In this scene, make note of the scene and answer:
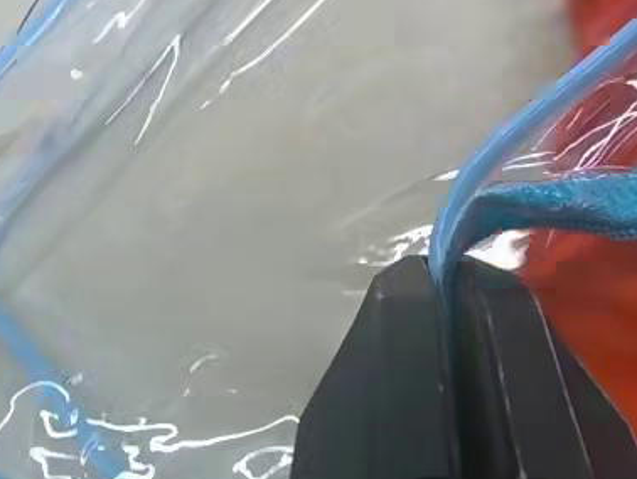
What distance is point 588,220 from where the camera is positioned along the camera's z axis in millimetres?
89

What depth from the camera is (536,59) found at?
15.0cm

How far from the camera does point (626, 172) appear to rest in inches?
3.69

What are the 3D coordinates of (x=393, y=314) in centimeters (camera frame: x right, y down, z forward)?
(0.8, 0.8, 7.2)

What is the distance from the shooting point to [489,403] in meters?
0.064

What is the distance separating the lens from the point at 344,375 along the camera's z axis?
0.068 metres

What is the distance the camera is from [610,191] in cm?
9.0

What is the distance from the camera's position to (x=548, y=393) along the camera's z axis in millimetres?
63

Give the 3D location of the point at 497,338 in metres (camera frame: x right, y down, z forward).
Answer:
(0.019, 0.011, 0.069)

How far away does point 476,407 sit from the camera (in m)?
0.067

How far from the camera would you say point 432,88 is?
162 millimetres

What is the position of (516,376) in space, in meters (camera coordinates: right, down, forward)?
(0.020, 0.014, 0.065)
